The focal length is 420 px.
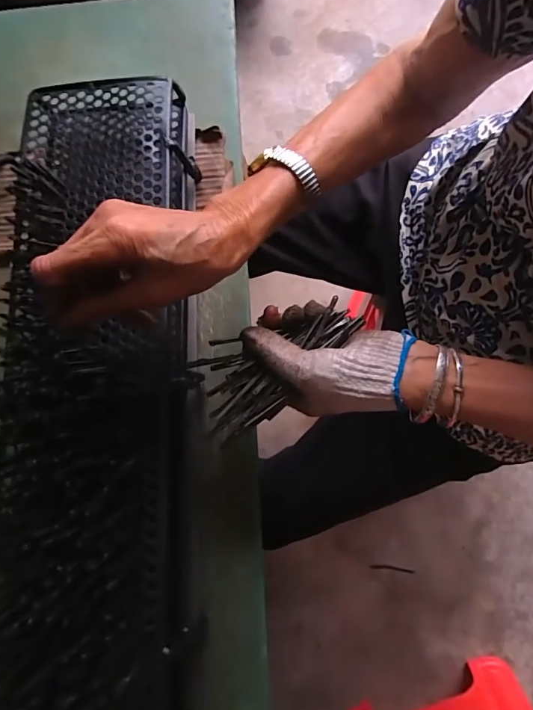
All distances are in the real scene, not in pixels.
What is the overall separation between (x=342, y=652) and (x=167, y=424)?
2.718ft

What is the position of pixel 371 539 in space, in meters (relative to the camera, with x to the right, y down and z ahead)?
(0.250, 0.408, 0.961)

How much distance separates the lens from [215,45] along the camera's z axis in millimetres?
501

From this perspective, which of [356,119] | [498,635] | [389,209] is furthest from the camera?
[498,635]

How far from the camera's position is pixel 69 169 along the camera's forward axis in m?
0.41

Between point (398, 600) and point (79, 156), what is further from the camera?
point (398, 600)

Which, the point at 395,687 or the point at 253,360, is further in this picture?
the point at 395,687

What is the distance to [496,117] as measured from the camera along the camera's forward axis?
38.0 cm

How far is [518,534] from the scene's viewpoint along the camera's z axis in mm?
913

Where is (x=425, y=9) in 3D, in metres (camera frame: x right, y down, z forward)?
(0.477, -1.022, 1.114)

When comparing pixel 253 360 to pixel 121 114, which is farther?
pixel 121 114

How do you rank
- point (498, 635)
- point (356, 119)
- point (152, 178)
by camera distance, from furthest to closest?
point (498, 635)
point (152, 178)
point (356, 119)

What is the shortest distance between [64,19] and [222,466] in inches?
23.21

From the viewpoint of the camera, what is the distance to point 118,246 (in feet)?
0.82

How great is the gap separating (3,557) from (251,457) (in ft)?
0.66

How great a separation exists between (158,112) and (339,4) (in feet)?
3.90

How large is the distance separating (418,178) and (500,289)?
0.635 feet

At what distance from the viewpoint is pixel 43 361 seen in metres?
0.36

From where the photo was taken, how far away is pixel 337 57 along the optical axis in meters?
1.13

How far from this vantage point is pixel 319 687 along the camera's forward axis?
0.91m

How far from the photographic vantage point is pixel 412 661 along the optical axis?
0.91 meters

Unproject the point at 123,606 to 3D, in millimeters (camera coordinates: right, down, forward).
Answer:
(-97, 177, 333)
